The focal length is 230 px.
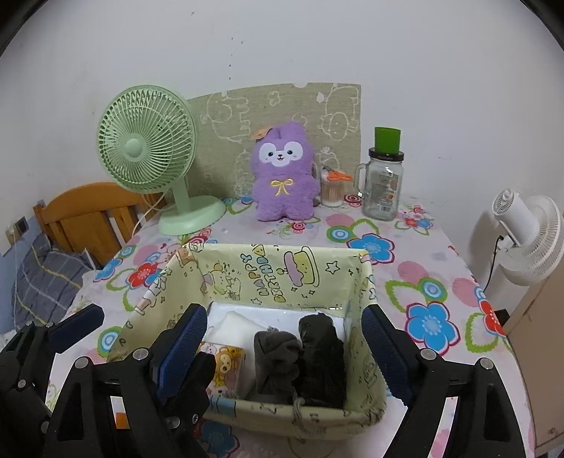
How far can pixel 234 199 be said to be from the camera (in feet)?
1.932

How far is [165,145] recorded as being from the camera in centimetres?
33.6

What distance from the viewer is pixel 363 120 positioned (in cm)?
47.3

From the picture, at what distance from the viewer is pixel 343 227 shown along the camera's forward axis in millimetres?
430

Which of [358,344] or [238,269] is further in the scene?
[238,269]

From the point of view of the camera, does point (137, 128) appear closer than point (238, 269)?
No

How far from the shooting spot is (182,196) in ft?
1.594

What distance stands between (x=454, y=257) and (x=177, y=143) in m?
0.525

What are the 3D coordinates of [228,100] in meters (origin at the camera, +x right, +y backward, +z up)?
(-0.129, -0.479, 0.313)

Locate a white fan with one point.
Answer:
(526, 237)

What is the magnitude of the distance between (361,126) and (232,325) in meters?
0.498

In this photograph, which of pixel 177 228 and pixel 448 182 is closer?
pixel 177 228

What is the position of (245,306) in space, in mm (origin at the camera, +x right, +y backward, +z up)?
(-44, -259, -92)

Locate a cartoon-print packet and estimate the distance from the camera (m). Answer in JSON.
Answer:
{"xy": [226, 366], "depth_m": 0.159}

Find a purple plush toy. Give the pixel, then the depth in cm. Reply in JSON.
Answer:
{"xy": [284, 174], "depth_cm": 44.1}

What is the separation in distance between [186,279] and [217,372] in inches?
4.29

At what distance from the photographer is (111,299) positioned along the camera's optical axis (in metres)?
0.296

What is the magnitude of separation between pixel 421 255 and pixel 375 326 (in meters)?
0.310

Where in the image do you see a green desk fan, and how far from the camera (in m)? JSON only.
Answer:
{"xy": [149, 148], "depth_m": 0.326}

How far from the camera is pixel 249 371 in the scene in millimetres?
163

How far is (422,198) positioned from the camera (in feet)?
1.794

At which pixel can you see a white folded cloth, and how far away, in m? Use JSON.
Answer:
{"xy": [237, 322], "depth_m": 0.221}
